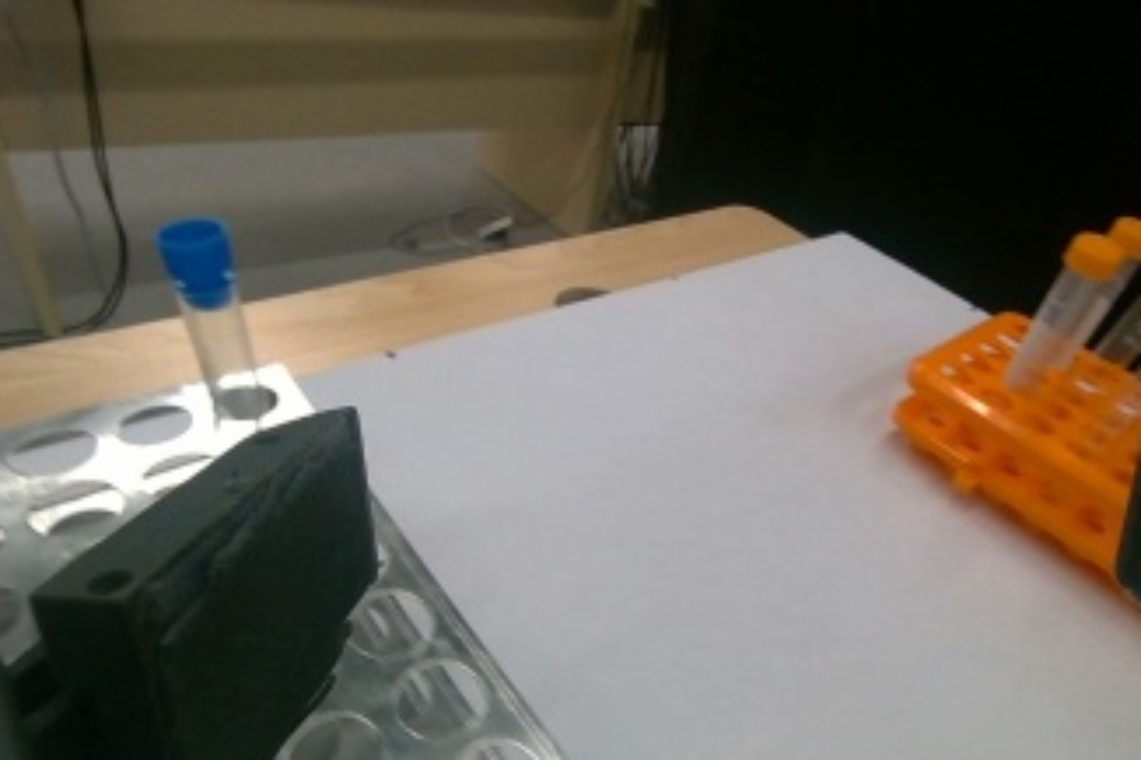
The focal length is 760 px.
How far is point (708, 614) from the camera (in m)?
0.293
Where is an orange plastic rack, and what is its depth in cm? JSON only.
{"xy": [1034, 446], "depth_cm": 34.6}
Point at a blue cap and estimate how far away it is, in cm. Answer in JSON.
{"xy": [194, 236], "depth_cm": 19.3}
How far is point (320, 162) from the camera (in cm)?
212.4
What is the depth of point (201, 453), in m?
0.206
